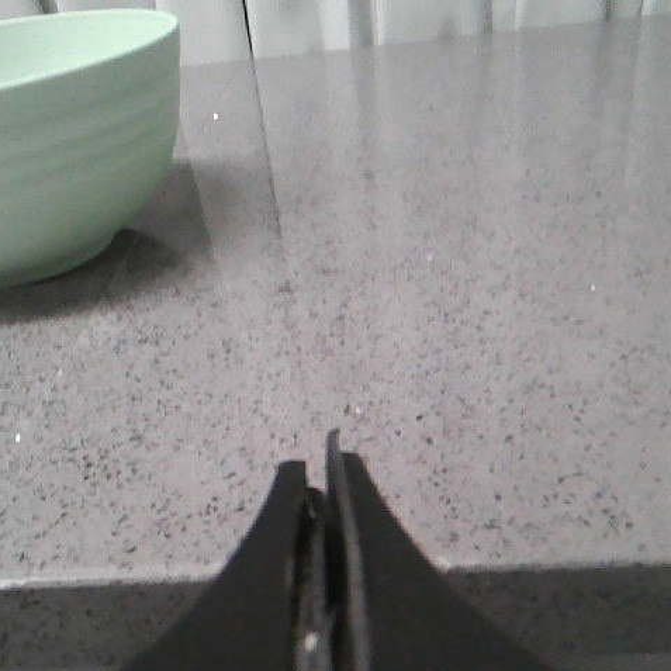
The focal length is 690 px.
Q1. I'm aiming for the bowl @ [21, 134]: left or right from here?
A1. To bring the tool in line with the bowl @ [21, 134], nudge it left.

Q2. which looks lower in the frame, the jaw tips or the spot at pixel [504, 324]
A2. The jaw tips are lower in the frame.

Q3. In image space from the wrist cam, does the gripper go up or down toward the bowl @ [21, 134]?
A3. To point right at the bowl @ [21, 134], the image-frame shift for the gripper is up.

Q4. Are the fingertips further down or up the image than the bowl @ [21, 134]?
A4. In the image, the fingertips appear further down.

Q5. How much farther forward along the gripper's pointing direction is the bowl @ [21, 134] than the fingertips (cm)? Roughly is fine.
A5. The gripper's remaining advance to be level with the bowl @ [21, 134] is 16 cm.

